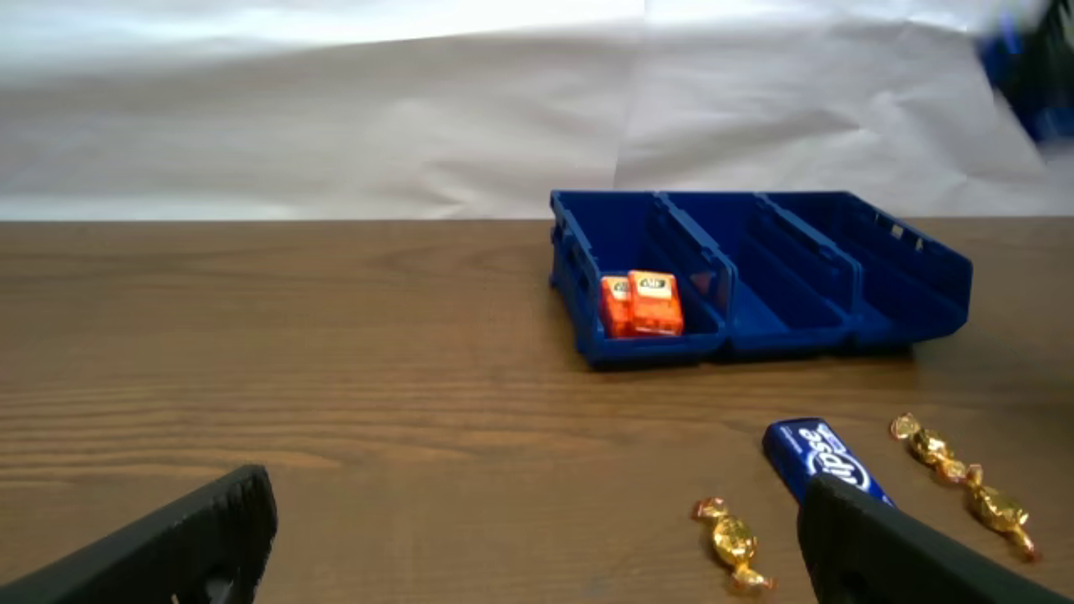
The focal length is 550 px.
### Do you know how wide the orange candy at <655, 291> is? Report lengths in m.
~0.036m

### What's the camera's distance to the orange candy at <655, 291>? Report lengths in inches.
~15.9in

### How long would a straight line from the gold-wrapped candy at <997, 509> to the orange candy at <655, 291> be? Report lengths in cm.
~23.0cm

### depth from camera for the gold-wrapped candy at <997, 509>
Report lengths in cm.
~29.6cm

